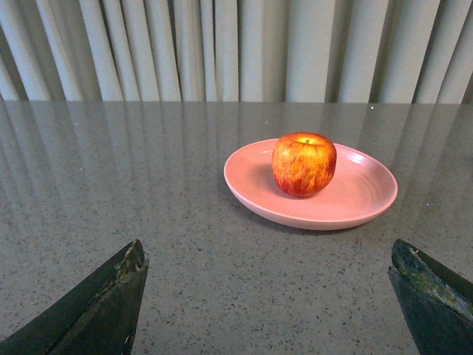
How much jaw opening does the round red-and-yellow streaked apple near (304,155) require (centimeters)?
Roughly 6.6 cm
